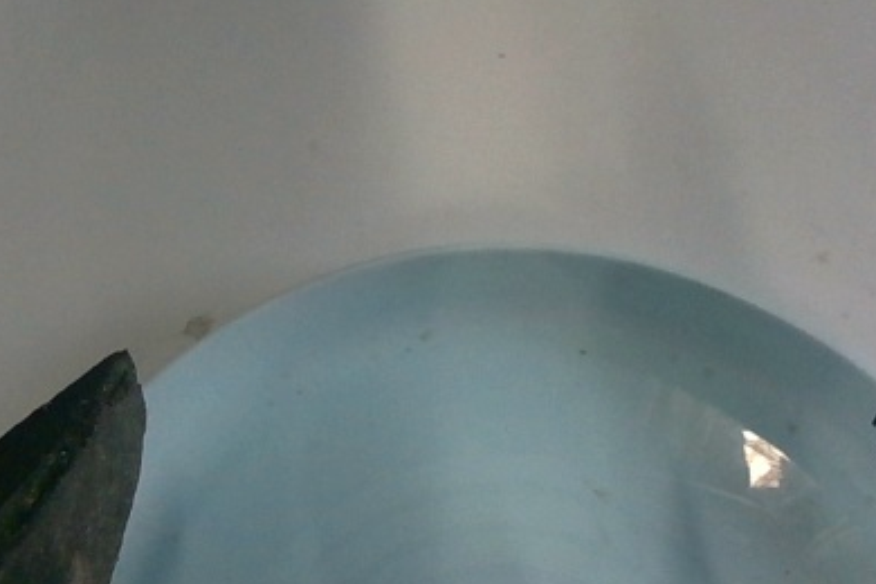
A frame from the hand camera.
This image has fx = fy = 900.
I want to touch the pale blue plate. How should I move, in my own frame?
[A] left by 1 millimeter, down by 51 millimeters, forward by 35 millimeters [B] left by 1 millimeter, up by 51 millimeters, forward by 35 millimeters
A
